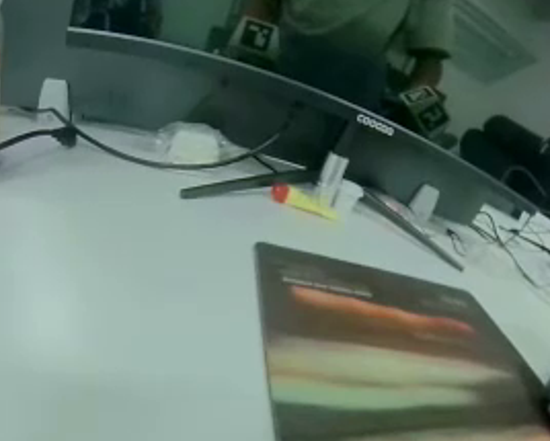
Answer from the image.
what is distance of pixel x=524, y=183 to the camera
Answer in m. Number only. 0.372
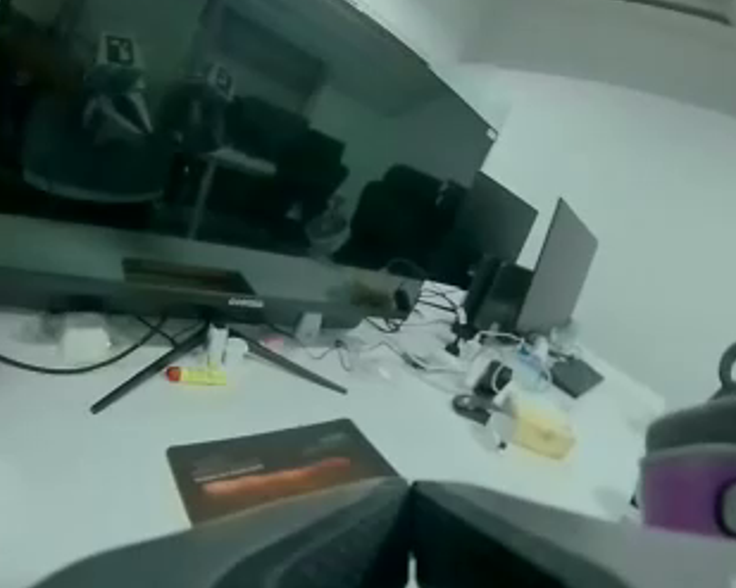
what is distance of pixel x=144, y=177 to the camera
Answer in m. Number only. 0.307
